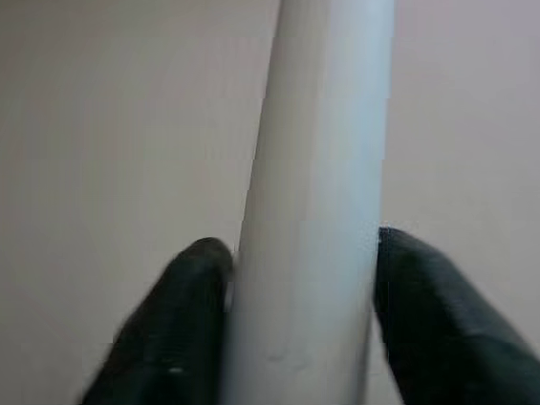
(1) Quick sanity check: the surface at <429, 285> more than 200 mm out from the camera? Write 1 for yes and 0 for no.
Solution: 0
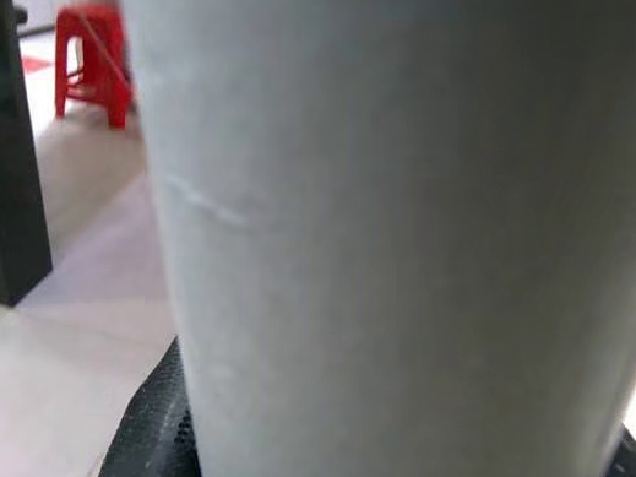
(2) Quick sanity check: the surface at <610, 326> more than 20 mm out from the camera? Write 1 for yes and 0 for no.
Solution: 1
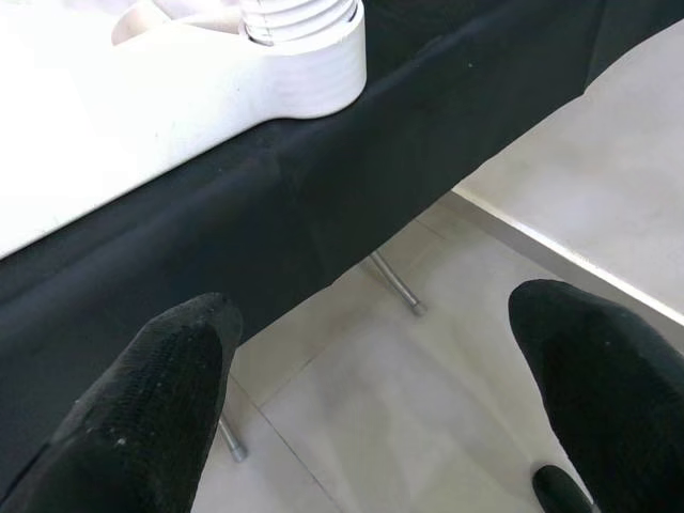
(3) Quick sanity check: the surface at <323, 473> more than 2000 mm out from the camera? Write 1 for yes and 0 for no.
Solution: 0
